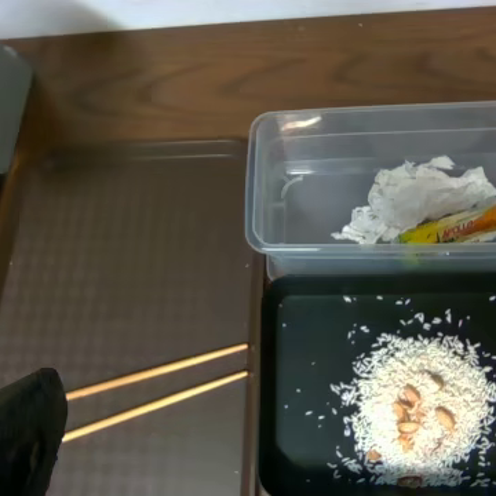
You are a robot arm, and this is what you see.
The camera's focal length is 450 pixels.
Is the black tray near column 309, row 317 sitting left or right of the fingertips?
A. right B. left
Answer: A
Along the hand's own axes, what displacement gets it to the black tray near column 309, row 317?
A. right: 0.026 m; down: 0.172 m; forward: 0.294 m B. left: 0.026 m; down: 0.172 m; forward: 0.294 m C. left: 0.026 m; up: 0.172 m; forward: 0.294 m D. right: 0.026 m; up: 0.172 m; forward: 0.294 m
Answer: A
